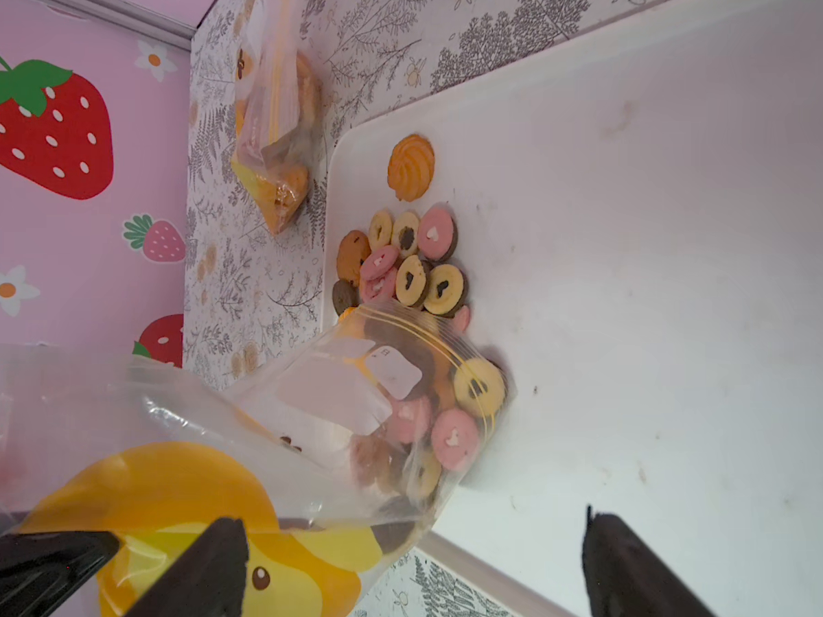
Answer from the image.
Before approaching the white tray at (761,193), the arm must first move 133 millimetres to the right and 38 millimetres up.
From the end effector fingertips to the ziploc bag at (139,468) it is 93 millimetres.
